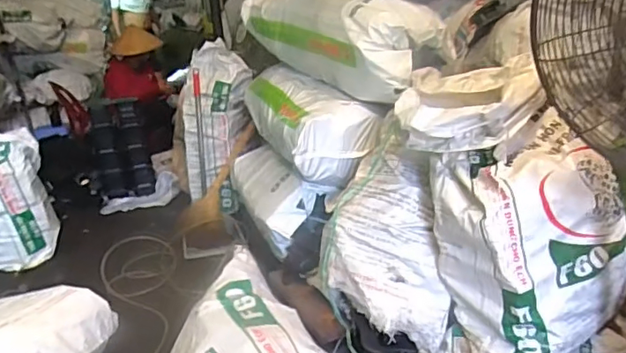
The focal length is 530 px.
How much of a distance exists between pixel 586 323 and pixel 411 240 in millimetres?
421

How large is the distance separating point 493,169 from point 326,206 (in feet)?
2.338

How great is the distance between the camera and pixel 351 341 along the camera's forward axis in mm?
1395

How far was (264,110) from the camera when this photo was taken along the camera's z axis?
205.5 cm

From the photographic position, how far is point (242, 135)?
260.0cm

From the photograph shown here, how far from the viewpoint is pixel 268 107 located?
2021 mm

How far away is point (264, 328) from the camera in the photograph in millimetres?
1092

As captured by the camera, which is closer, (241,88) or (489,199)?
(489,199)

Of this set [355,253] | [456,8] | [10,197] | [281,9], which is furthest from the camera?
[10,197]

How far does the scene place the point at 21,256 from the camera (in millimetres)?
2351

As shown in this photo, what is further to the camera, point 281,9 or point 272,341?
point 281,9

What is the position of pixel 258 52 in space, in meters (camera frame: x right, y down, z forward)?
(-0.280, -0.640, 2.734)

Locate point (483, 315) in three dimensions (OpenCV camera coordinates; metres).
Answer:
(0.390, 0.317, 1.209)

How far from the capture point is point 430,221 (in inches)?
51.61

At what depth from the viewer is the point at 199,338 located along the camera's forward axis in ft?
3.704

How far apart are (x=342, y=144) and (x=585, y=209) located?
29.69 inches

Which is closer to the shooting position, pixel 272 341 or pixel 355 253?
pixel 272 341

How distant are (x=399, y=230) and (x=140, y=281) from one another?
1.238 meters

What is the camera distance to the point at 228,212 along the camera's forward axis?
255.9cm

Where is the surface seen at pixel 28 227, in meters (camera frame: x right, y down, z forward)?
(-1.262, 0.225, 2.348)

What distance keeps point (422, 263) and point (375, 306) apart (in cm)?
16.6

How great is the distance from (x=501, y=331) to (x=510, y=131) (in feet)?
1.444

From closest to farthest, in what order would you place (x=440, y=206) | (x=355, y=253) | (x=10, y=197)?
(x=440, y=206)
(x=355, y=253)
(x=10, y=197)
